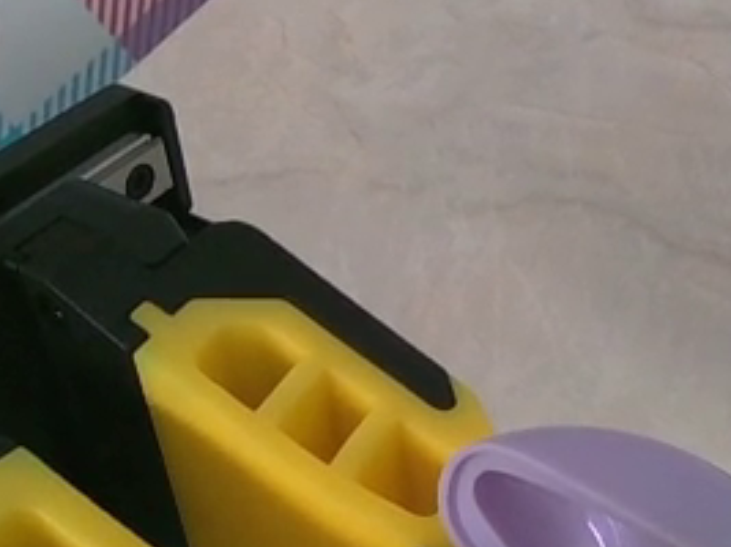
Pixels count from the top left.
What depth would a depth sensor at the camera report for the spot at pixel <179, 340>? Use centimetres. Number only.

12.9

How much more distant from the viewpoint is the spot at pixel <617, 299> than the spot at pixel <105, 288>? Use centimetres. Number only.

29.3

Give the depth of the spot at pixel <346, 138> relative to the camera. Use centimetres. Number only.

55.6

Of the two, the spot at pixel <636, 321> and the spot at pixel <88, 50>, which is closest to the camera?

spot at pixel <636, 321>

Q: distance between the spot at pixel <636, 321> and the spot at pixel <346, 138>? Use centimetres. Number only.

20.1

